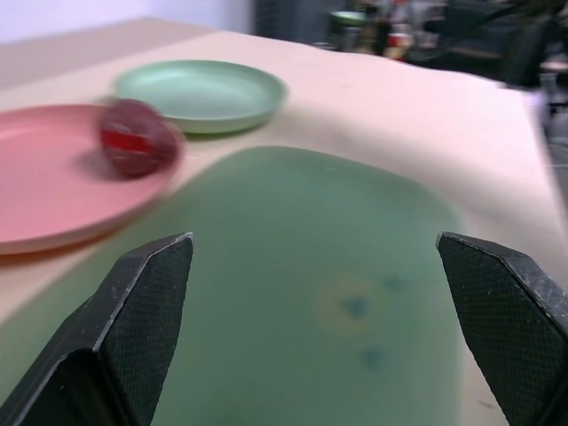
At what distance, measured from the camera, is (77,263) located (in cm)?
20.7

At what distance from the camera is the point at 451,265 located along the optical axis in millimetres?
95

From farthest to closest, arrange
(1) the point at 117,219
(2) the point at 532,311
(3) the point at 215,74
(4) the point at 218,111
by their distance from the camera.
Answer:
(3) the point at 215,74 → (4) the point at 218,111 → (1) the point at 117,219 → (2) the point at 532,311

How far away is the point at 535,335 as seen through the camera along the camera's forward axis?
0.063 meters

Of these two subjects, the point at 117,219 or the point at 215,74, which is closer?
the point at 117,219

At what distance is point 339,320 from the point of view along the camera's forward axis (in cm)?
18.8

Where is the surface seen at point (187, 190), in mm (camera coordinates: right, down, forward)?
(-75, -19, 271)

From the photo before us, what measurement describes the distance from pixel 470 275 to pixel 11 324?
0.670 ft

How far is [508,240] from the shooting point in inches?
10.15

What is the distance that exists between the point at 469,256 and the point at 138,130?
24.3cm

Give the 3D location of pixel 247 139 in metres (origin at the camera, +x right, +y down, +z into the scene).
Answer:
(-0.038, -0.075, 0.352)

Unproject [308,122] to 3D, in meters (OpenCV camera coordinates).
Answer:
(0.027, -0.104, 0.398)

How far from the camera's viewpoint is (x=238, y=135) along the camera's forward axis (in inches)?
14.20

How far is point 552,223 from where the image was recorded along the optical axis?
282 millimetres

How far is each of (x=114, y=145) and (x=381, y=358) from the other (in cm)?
22.7

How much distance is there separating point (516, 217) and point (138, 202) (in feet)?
0.947

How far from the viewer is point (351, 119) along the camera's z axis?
1.363 ft

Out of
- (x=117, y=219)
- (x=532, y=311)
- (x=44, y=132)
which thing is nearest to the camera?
(x=532, y=311)

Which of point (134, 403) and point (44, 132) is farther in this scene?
point (44, 132)

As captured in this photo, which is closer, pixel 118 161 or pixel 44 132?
pixel 118 161

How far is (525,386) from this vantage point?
0.215 feet

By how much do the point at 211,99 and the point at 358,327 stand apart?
13.17 inches

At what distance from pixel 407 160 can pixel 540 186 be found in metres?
0.126
